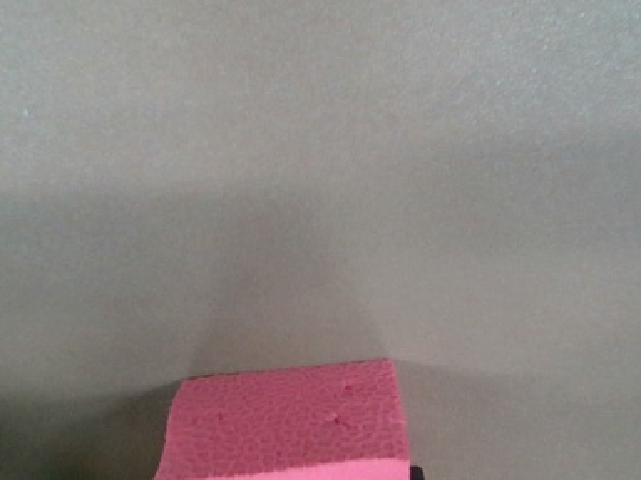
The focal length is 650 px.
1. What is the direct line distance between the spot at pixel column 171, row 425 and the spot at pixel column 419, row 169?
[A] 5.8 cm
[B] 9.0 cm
[B] 9.0 cm
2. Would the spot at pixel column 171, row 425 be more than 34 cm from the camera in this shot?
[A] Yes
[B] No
[B] No
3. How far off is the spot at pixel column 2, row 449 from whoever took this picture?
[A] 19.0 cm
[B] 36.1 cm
[A] 19.0 cm
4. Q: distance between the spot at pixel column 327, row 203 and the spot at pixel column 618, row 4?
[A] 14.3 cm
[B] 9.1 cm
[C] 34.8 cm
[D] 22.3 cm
[B] 9.1 cm
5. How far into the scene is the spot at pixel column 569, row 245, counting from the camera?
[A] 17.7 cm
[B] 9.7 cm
[A] 17.7 cm
